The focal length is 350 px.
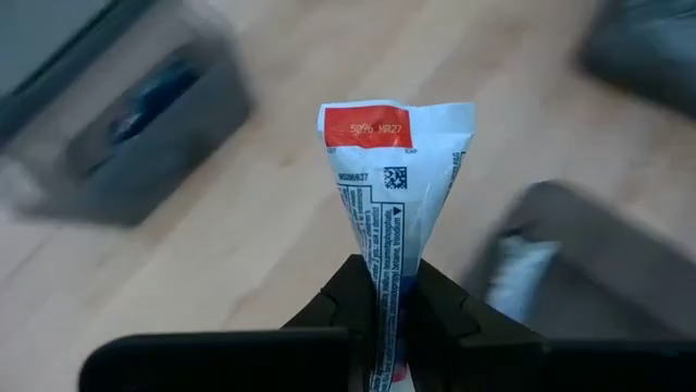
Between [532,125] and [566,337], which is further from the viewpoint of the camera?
[532,125]

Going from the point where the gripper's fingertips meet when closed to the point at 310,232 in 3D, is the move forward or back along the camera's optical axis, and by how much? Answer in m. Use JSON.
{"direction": "forward", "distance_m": 0.189}

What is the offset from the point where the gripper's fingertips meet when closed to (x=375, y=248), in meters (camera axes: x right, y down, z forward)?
(-0.005, -0.008, -0.031)

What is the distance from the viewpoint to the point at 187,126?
11.43 inches

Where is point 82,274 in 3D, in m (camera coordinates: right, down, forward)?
(-0.236, 0.065, 0.307)

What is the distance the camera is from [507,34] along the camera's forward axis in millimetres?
336

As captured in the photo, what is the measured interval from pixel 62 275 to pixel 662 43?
0.524 metres

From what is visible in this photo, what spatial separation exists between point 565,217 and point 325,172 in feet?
0.661

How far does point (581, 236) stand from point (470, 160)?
0.343 feet

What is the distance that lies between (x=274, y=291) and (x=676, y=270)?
0.309 m

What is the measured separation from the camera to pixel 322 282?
0.937ft

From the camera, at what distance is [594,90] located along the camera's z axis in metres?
0.311

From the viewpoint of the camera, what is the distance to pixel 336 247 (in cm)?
29.2

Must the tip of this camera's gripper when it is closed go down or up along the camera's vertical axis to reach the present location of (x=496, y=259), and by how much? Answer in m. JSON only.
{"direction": "down", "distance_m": 0.027}

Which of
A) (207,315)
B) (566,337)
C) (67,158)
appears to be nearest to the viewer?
(566,337)

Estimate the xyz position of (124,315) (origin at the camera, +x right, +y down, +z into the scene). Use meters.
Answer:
(-0.190, 0.098, 0.293)

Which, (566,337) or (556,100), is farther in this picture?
(556,100)

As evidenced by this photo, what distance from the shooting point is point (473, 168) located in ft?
0.987

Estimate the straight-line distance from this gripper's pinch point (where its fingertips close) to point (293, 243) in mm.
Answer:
197

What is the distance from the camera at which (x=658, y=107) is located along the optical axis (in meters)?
0.299

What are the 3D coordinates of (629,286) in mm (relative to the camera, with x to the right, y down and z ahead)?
(210, 66, 262)

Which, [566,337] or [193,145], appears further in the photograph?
[193,145]

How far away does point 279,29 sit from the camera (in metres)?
0.361

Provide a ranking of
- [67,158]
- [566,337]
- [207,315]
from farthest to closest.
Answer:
1. [67,158]
2. [207,315]
3. [566,337]

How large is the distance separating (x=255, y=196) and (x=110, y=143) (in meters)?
0.158

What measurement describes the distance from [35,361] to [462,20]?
0.486 metres

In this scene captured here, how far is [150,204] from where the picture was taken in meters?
0.315
